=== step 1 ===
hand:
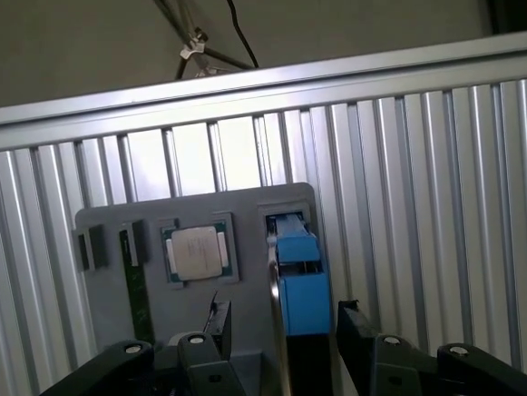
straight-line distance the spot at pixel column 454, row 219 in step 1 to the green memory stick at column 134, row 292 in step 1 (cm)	27.8
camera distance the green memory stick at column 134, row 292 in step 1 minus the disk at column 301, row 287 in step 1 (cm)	13.3
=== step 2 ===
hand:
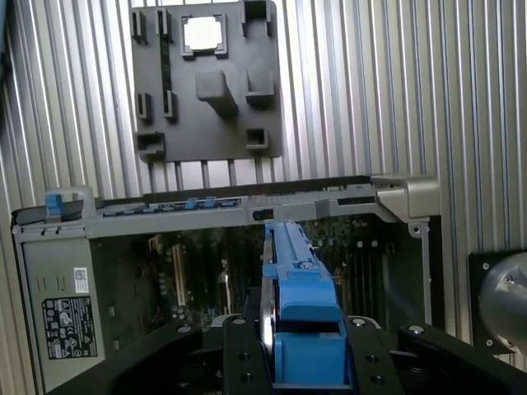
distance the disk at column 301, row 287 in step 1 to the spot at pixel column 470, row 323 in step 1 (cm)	23.8
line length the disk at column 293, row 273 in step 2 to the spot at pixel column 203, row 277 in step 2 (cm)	37.3
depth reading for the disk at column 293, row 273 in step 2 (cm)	12.2
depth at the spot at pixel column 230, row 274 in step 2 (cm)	47.1
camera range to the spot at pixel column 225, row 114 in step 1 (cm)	30.6
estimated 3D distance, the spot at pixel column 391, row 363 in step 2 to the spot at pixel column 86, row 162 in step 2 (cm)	49.1
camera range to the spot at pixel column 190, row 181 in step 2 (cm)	47.6
